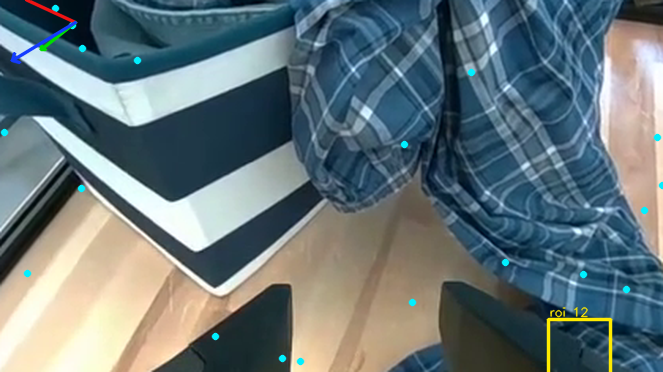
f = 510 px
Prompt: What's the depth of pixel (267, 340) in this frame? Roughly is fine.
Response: 8cm

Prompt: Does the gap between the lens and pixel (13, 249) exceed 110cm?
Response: No

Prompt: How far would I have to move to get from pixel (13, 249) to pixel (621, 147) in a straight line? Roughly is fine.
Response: 65cm

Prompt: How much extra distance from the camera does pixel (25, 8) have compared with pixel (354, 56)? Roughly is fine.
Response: 13cm

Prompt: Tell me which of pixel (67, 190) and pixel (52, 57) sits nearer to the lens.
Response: Pixel (52, 57)

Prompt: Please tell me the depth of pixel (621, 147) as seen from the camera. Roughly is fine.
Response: 59cm

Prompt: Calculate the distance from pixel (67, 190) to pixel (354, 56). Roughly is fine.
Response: 40cm

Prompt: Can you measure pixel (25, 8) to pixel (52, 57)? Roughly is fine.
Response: 20cm

